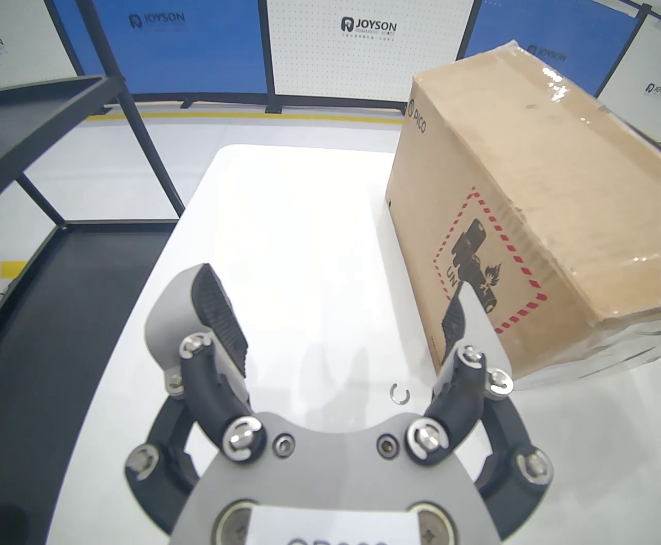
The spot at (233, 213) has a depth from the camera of 359 millimetres.
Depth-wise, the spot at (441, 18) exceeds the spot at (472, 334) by 1600 millimetres.
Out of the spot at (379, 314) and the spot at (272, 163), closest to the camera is the spot at (379, 314).
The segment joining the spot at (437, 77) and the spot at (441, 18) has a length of 2342 millimetres.
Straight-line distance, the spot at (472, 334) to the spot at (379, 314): 185 millimetres.
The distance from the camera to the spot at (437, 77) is 231 millimetres.
